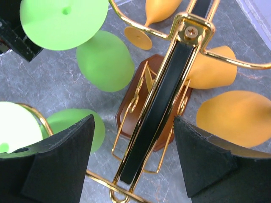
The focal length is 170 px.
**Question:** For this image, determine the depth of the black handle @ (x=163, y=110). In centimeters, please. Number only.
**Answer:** 10.7

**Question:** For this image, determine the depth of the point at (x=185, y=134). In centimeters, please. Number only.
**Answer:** 11.4

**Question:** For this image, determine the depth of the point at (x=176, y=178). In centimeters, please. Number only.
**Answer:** 35.2

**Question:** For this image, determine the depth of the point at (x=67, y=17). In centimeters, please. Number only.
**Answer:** 12.7

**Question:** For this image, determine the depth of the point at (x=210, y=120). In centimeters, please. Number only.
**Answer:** 22.7

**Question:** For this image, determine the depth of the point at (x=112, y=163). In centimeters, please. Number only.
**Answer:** 36.4

